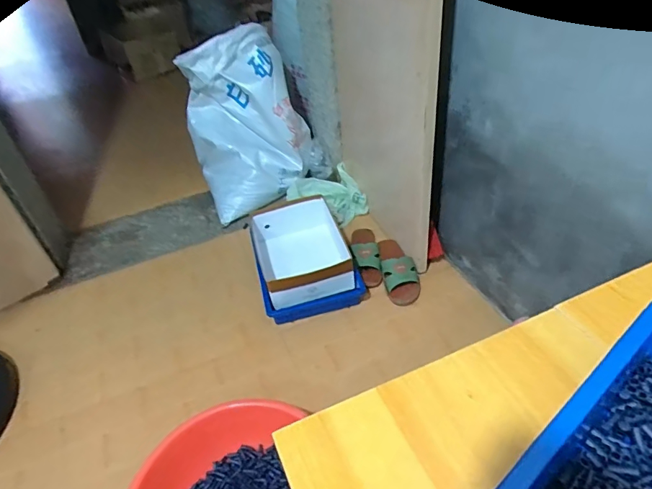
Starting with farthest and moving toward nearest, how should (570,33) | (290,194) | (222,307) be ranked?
1. (290,194)
2. (222,307)
3. (570,33)

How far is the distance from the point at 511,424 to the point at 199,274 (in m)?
0.933

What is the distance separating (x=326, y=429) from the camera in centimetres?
36.4

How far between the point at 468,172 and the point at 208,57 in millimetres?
778

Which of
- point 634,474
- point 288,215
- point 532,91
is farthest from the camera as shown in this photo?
point 288,215

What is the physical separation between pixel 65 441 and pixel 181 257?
50.0 cm

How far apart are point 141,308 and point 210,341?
0.649 feet

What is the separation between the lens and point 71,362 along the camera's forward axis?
3.203 feet

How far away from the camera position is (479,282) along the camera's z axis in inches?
42.96

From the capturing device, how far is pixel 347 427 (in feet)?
1.199

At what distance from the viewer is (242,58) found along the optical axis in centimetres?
127.3

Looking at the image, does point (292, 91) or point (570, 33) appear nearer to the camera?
point (570, 33)

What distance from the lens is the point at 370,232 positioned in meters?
1.261

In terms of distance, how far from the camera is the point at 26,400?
35.97 inches

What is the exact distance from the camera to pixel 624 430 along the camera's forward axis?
319 millimetres

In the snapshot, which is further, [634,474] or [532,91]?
[532,91]

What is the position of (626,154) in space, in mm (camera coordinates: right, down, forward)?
(429, -129, 636)

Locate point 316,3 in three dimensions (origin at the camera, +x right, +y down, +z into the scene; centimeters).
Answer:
(-2.5, -64.7, 119.3)

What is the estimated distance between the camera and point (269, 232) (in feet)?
4.046

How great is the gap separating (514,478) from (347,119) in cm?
119.7

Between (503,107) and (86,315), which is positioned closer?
(503,107)

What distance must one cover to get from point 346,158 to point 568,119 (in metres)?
0.764

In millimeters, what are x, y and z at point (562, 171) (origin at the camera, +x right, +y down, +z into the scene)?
(399, -123, 752)
